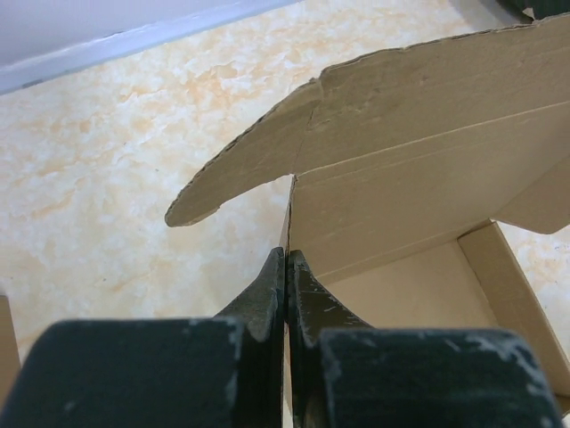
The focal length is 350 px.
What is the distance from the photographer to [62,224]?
16.15 inches

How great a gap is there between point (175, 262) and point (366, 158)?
1.000ft

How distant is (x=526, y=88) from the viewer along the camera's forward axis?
0.155 metres

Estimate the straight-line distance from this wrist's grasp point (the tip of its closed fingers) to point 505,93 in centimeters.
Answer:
11.9

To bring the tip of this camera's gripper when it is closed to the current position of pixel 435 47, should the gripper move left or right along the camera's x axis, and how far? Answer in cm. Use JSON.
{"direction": "right", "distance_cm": 4.6}

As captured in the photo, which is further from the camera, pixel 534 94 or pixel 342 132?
pixel 534 94

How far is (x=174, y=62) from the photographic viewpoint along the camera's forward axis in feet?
1.594

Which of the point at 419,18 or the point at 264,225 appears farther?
the point at 419,18

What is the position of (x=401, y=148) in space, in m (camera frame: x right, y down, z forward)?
(0.053, -0.031, 0.164)

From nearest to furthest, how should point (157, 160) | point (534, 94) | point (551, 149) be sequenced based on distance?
1. point (534, 94)
2. point (551, 149)
3. point (157, 160)

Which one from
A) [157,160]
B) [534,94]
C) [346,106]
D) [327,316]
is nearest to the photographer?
[327,316]

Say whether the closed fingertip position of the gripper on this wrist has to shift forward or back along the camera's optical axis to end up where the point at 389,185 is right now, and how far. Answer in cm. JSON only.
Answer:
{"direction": "forward", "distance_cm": 4.9}

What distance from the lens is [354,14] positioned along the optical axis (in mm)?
524

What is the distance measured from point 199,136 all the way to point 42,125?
0.679 feet

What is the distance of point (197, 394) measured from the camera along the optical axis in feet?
0.098

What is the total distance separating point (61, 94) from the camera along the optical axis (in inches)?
18.25

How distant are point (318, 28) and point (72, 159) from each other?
387 mm

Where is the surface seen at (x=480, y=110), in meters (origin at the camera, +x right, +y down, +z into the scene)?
(0.088, -0.048, 0.159)

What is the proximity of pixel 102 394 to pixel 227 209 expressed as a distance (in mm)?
399

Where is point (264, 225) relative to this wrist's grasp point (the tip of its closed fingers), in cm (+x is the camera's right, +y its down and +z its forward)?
(-3.2, -0.6, 27.0)

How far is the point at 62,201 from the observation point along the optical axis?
1.374 ft

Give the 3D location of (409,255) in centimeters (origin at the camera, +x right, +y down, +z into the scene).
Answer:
(13.9, 4.8, 40.4)

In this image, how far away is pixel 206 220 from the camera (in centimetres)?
41.8

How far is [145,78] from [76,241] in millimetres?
237

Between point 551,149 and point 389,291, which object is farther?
point 389,291

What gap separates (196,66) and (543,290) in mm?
529

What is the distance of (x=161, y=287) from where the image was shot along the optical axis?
392 mm
